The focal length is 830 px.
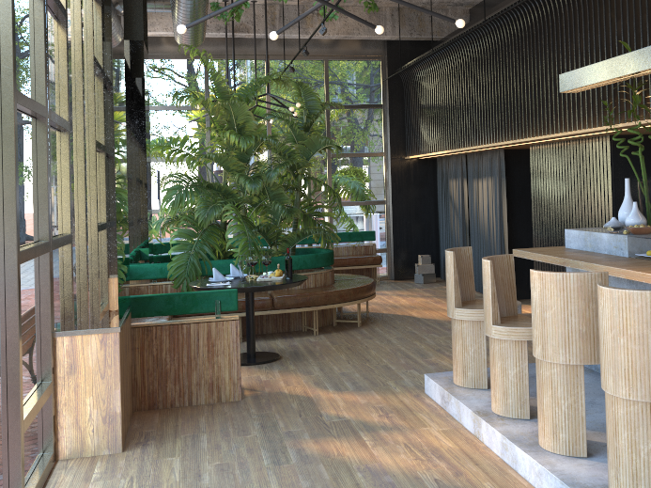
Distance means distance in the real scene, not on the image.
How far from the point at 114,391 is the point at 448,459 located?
212 centimetres

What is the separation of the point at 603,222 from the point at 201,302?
412 cm

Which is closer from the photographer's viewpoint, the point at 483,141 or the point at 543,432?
the point at 543,432

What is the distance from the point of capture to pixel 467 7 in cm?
1308

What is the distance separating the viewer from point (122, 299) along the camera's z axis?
19.1 feet

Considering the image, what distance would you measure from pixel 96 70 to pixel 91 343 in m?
1.70

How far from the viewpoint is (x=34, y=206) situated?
5190mm

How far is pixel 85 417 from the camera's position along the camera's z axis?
18.0ft

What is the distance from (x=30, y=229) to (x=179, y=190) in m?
5.03

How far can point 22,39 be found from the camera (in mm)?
4859

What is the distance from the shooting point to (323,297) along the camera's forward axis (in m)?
9.21

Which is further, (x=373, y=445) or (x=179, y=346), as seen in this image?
(x=179, y=346)

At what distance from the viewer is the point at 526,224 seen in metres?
11.1

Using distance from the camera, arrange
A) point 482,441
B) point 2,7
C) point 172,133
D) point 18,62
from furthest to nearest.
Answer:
point 172,133, point 482,441, point 18,62, point 2,7

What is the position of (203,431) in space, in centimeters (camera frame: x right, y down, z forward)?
(-80, 124, 590)

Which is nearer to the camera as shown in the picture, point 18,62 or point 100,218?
point 18,62

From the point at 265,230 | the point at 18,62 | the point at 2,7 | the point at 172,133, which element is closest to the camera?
the point at 2,7

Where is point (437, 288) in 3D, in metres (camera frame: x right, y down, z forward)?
(1.71, 0.67, 12.76)

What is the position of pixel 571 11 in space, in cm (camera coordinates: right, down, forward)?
(232, -220, 756)

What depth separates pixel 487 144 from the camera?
10.0m

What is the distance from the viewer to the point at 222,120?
32.9ft

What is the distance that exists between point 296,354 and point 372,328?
143 cm

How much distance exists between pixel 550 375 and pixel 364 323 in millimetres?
5459
